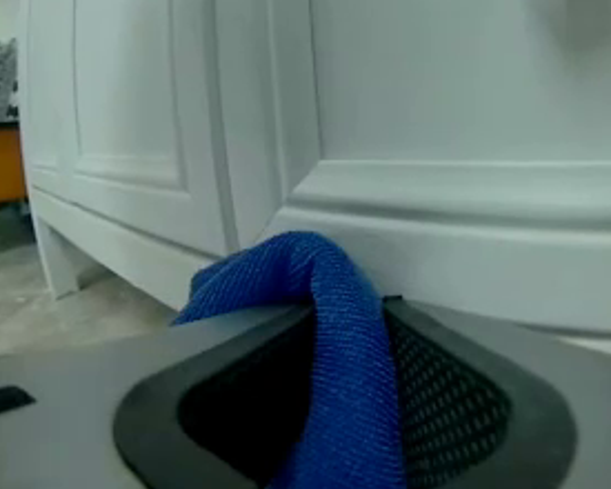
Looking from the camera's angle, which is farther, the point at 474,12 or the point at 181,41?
the point at 181,41

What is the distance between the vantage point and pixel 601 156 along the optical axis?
6.6 centimetres

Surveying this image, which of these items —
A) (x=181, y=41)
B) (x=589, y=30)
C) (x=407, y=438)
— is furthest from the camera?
(x=181, y=41)

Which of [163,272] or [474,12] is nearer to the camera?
[474,12]

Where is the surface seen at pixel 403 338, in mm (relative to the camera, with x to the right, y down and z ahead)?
(28, 29, 101)

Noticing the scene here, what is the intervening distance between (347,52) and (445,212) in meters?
0.062

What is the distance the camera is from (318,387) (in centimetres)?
10.5

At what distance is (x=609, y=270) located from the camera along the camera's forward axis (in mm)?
69

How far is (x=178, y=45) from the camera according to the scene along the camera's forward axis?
14.2 centimetres

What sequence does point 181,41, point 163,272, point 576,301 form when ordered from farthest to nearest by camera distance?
point 163,272, point 181,41, point 576,301

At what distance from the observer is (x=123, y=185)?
0.761 ft

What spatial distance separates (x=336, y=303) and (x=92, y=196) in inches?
11.08

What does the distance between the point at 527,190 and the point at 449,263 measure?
0.103 ft

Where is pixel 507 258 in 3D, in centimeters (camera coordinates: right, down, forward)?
(5.5, 0.7, 8.6)

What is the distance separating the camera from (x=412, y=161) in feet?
0.325

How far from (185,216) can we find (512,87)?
0.163m

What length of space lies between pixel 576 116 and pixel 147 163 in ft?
0.722

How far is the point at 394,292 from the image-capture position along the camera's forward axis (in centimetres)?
11.2

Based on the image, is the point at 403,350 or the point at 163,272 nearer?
the point at 403,350

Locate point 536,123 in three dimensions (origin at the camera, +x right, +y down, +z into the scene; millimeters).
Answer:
(62, -29, 73)

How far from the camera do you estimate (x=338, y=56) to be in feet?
0.330

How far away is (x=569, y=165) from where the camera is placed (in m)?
0.071

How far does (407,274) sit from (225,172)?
3.50 inches
